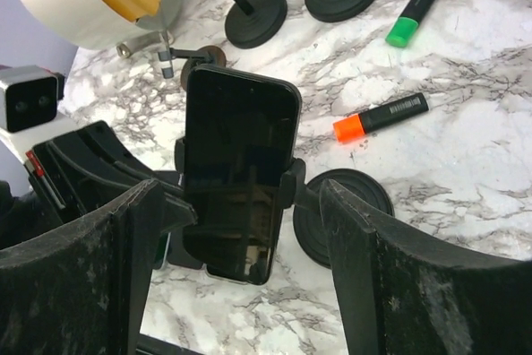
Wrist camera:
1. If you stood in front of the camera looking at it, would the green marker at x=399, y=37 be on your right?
No.
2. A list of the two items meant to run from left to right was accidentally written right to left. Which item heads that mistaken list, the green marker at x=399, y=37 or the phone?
The green marker.
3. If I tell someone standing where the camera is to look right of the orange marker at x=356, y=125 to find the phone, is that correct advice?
No.
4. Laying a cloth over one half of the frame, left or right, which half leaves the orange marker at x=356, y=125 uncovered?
Left.
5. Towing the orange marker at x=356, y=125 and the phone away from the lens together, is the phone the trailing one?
Yes.
